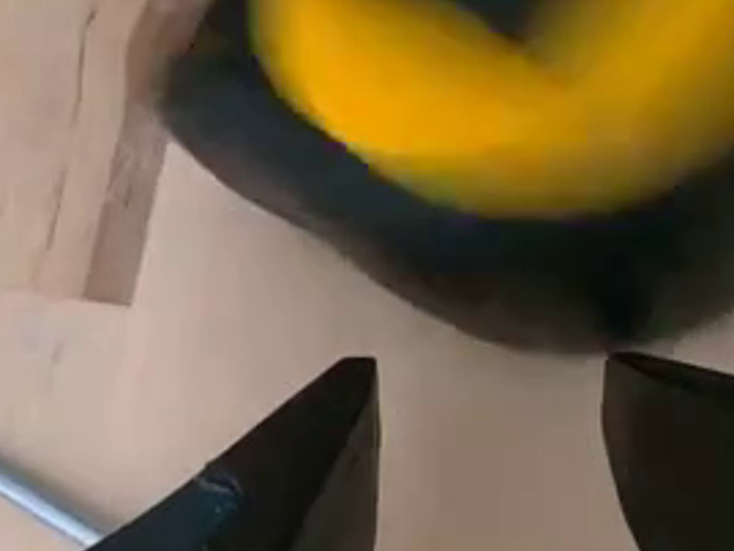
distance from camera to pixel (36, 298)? 15.8 cm.
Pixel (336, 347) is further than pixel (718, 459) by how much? 6.8 cm.
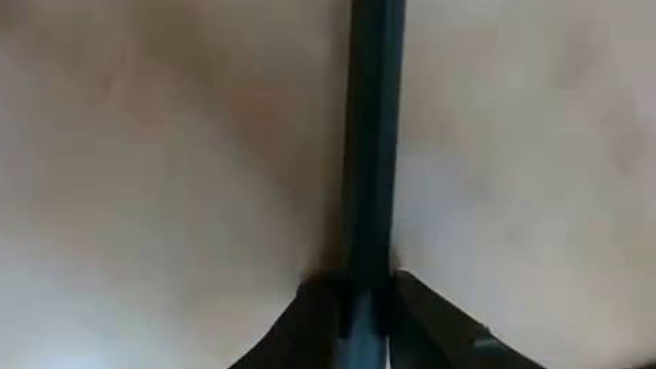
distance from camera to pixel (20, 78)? 7.0 cm.
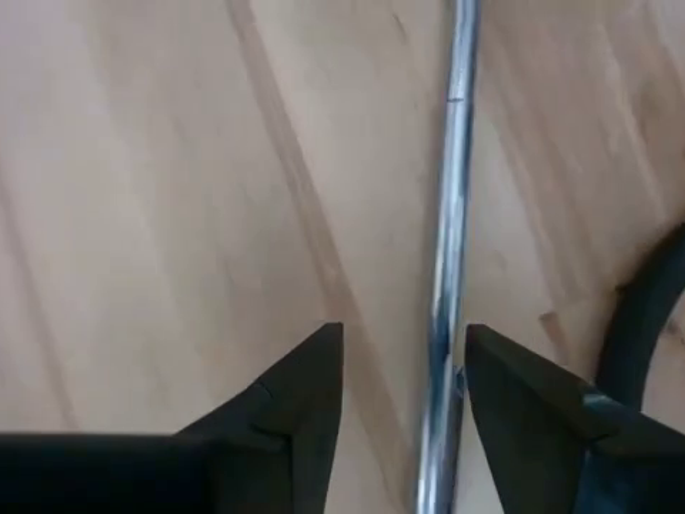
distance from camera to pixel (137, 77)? 12.1 cm.
